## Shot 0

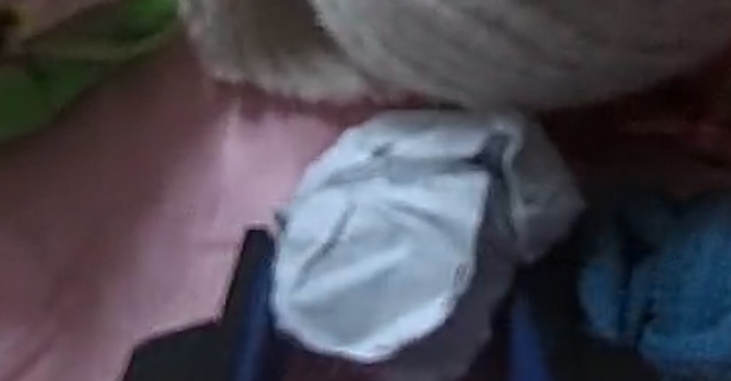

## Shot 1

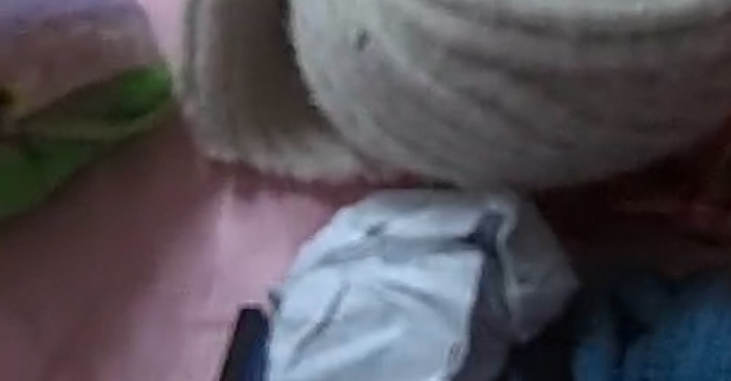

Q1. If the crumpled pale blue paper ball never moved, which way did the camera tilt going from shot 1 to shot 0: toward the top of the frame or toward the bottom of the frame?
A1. toward the bottom of the frame

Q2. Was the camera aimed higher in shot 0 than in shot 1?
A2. no

